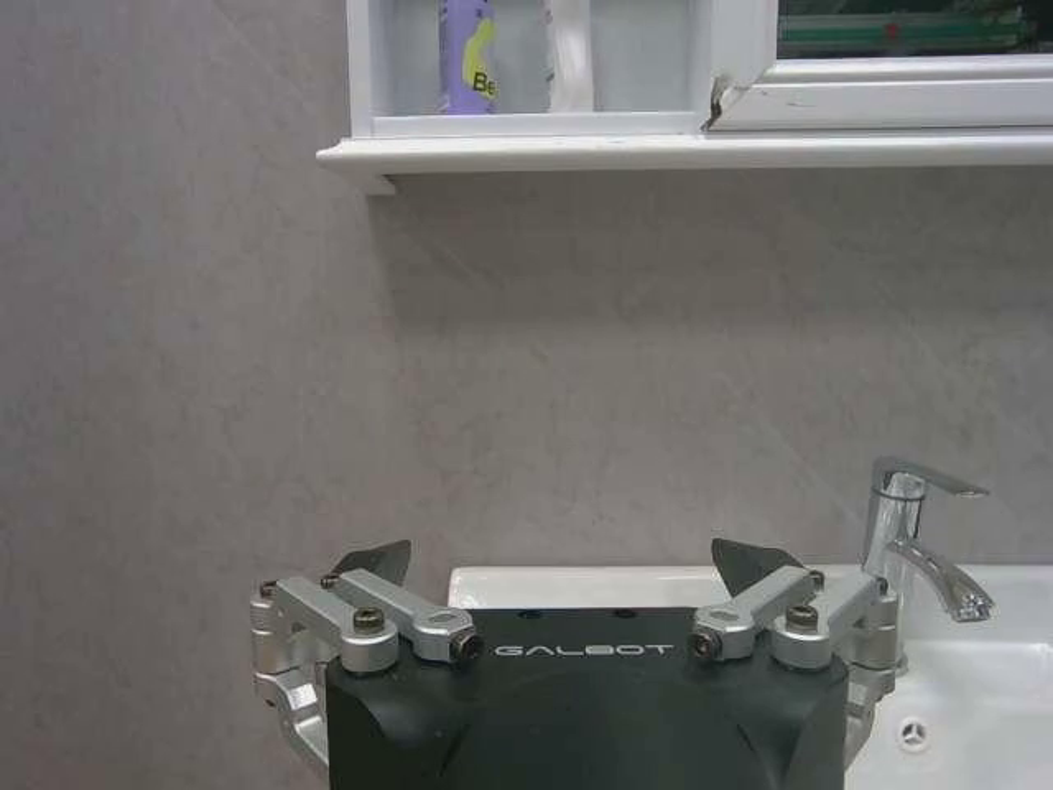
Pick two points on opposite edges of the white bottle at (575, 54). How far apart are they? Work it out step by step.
Physical span ≈ 3.5 cm
Edges: (550, 56), (591, 54)
Apparent span = √((591 - 550)² + (56 - 54)²) = 41 px
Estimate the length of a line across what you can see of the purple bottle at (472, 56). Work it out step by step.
Physical span ≈ 3.9 cm
Edges: (442, 58), (491, 56)
Apparent span = √((491 - 442)² + (58 - 56)²) = 49 px
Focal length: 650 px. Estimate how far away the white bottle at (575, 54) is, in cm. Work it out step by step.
Distance from the camera = focal length · physical span / apparent span = 650 · 3.5 / 41 = 55.5 cm
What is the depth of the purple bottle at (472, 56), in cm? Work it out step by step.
Distance from the camera = focal length · physical span / apparent span = 650 · 3.9 / 49 = 51.7 cm
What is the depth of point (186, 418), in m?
0.653
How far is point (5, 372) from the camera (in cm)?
65.5
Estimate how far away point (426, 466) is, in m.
0.649
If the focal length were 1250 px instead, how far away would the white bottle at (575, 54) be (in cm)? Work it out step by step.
Distance from the camera = focal length · physical span / apparent span = 1250 · 3.5 / 41 = 106.7 cm
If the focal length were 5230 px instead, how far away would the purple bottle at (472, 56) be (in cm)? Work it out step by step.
Distance from the camera = focal length · physical span / apparent span = 5230 · 3.9 / 49 = 416.3 cm
